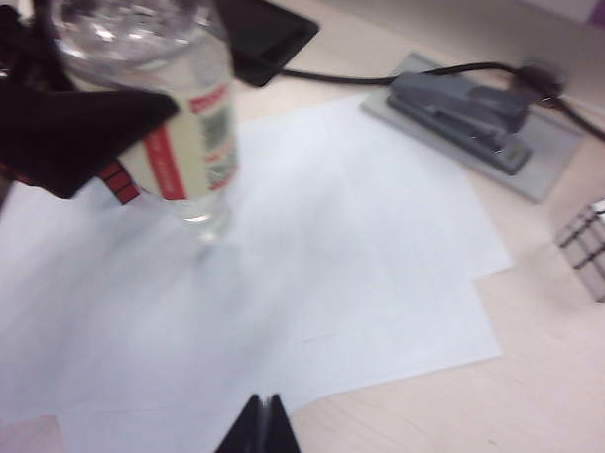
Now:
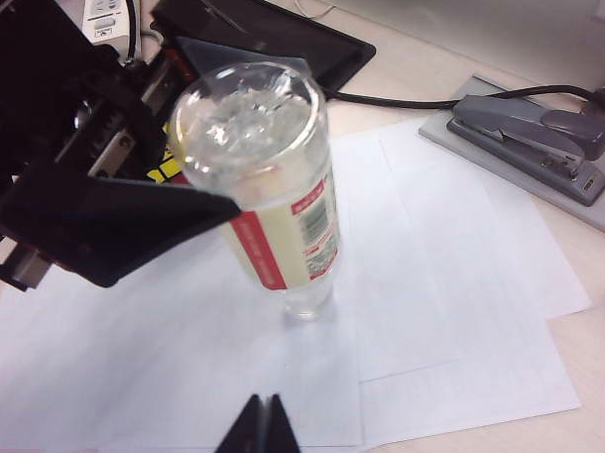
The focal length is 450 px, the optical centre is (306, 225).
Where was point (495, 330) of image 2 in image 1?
[427, 290]
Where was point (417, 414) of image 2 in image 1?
[357, 369]
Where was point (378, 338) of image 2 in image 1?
[322, 302]
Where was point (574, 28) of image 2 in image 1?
[501, 7]
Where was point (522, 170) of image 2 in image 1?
[454, 143]
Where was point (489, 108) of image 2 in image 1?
[423, 84]
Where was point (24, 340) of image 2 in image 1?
out of view
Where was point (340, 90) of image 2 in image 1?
[285, 66]
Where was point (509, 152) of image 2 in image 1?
[442, 126]
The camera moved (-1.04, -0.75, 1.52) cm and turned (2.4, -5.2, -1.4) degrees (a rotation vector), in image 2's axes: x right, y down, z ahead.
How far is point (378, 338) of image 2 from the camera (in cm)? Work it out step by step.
Match in image 1: (322, 302)
Lens distortion: small
Corrected for the turn = (322, 302) rotated by (-2.4, 5.2, 1.4) degrees = (361, 323)
Shift in x = 361 - 378 = -17 px
Pixels from centre = 361 - 306 = 55 px
Depth = (focal length * move right - pixels from centre * move ahead) / shift = (450 * (-1.04) - 55 * 1.52) / (-17) = (-468 - 83.6) / (-17) = -551.6 / (-17) = 32.4 cm
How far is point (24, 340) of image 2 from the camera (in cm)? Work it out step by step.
Match in image 1: out of view, so can't triangulate
Estimated depth ≈ 36.0 cm
